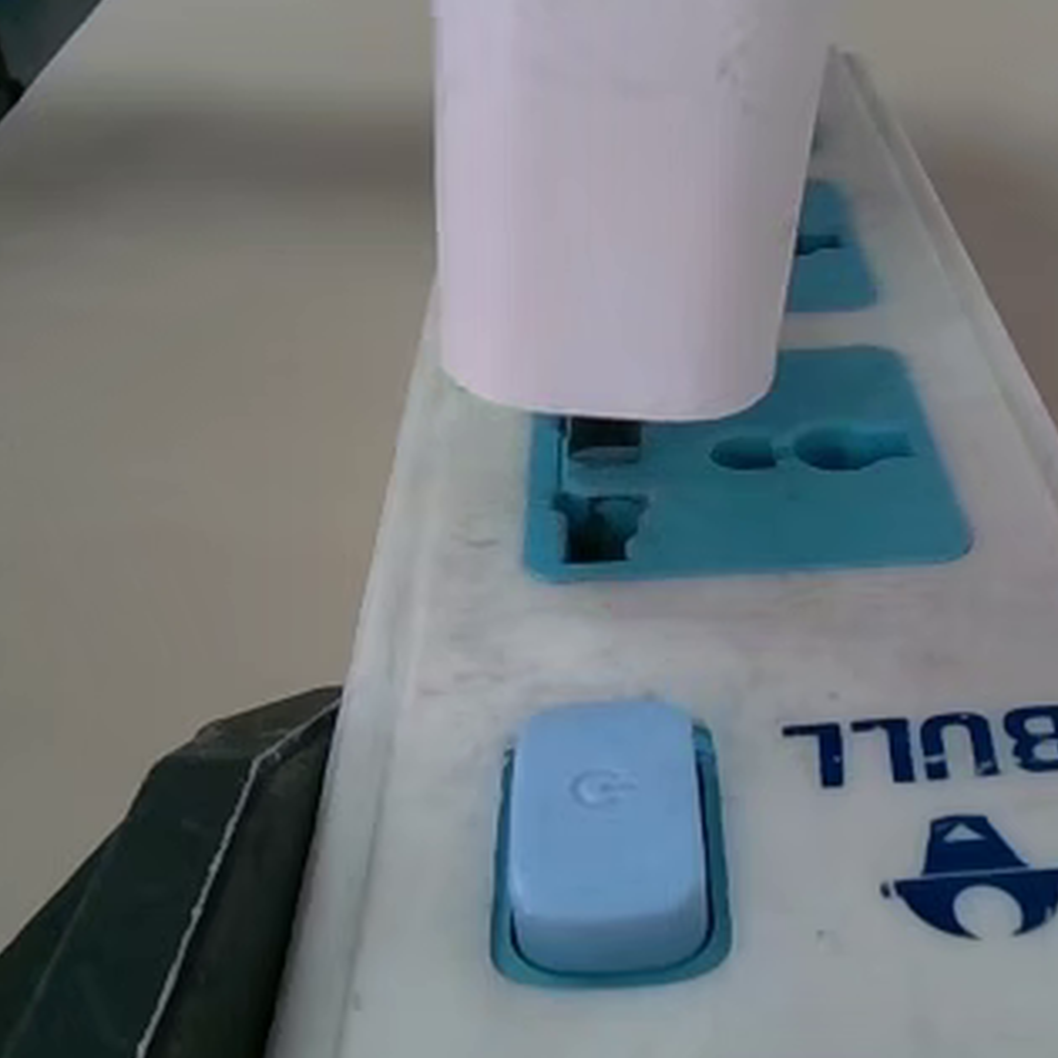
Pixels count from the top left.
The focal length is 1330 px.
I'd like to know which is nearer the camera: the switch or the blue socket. the switch
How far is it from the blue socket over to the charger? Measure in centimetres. 3.4 centimetres
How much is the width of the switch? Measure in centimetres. 1.1 centimetres
